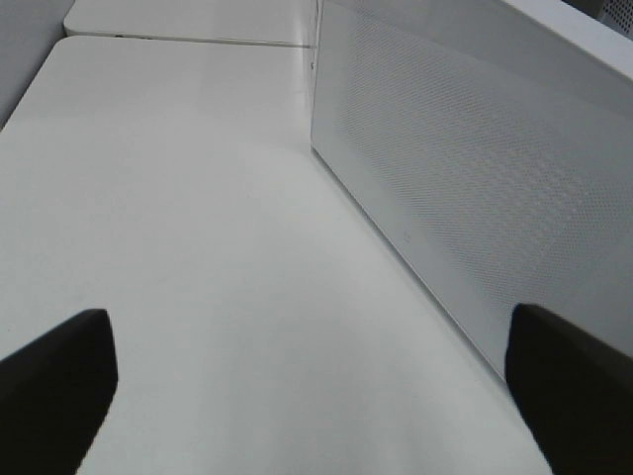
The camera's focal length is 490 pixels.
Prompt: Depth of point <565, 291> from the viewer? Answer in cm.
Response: 28.5 cm.

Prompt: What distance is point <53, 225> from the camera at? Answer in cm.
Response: 44.6 cm.

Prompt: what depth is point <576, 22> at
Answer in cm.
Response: 24.7 cm.

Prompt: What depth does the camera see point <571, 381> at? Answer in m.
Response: 0.097 m.

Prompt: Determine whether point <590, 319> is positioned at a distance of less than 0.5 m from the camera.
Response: Yes.

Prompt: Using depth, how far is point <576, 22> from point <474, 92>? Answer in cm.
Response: 6.6 cm.

